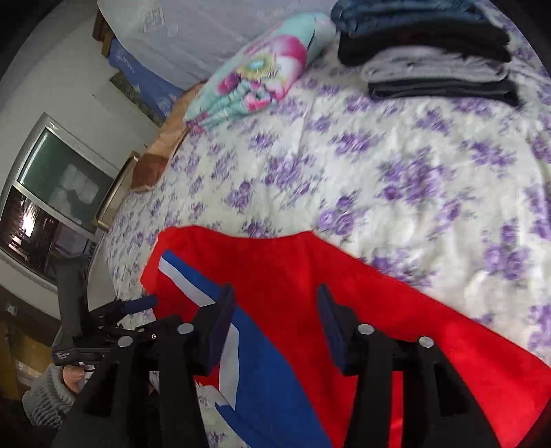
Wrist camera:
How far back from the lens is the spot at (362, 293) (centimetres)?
14.4
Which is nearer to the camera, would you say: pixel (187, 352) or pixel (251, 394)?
pixel (187, 352)
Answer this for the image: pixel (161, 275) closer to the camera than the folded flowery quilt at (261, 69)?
yes
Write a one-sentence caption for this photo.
Two black gripper jaws reach toward a red garment with blue and white stripes spread on a bed with a purple floral sheet.
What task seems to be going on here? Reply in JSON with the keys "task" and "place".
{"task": "folding clothes", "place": "bed"}
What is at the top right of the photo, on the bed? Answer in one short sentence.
It is a stack of folded clothes in dark and grey colours.
